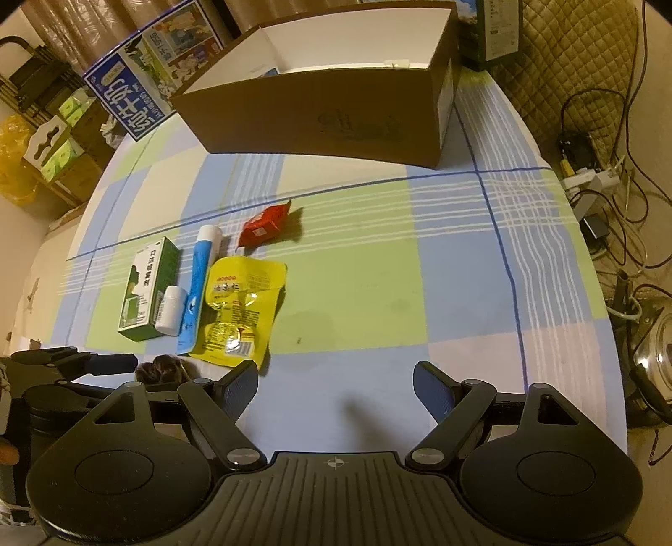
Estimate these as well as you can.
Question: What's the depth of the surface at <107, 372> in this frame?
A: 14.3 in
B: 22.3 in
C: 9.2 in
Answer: C: 9.2 in

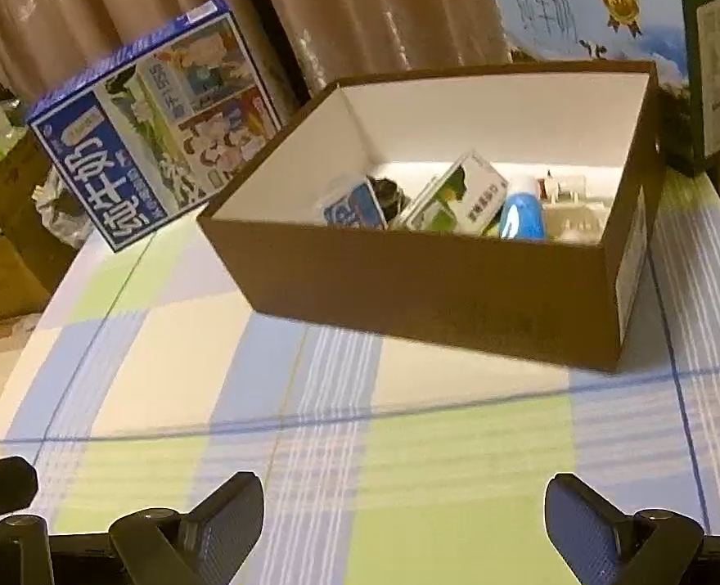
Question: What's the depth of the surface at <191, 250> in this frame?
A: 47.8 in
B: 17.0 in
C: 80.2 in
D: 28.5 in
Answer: D: 28.5 in

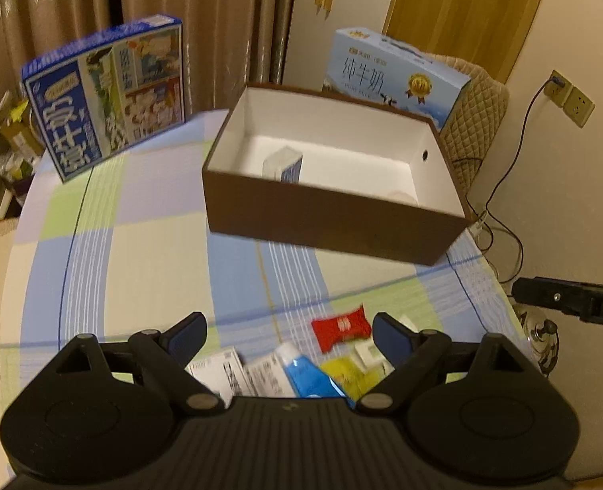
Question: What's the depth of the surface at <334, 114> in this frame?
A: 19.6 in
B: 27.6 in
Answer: A: 19.6 in

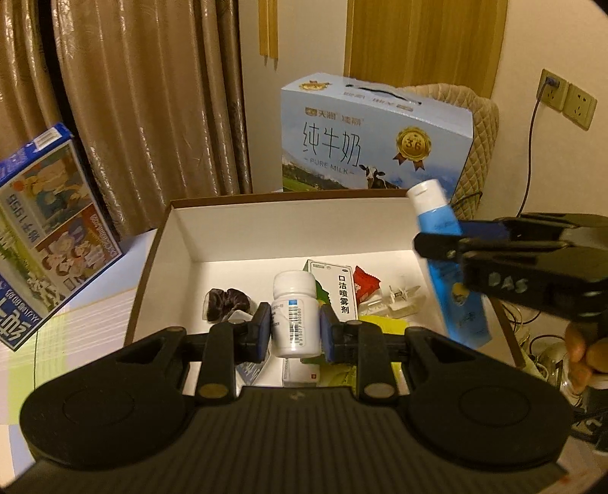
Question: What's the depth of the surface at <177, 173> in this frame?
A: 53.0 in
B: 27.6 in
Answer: A: 53.0 in

